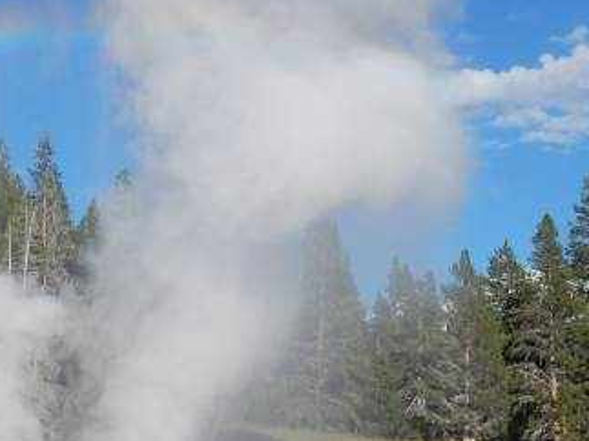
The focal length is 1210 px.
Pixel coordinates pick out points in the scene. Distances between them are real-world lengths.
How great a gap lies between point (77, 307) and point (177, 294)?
183 inches

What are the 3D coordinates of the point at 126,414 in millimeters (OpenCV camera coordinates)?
(-7157, 8324, 51138)

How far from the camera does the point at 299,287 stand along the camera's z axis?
53381 mm

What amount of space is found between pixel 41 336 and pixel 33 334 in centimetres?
32

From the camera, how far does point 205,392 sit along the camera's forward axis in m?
51.5

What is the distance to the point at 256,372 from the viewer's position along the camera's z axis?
53.6 metres

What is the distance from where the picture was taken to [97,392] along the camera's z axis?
2043 inches

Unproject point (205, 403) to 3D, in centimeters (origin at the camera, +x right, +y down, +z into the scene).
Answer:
(-386, 790, 5193)

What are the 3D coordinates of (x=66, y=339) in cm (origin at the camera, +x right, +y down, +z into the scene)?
(-978, 514, 5124)

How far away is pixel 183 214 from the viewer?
50246 millimetres

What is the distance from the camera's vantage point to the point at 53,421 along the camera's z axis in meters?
51.8

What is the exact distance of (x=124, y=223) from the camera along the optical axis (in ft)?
167

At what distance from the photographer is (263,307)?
5123 centimetres

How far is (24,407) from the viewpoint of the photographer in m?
49.6
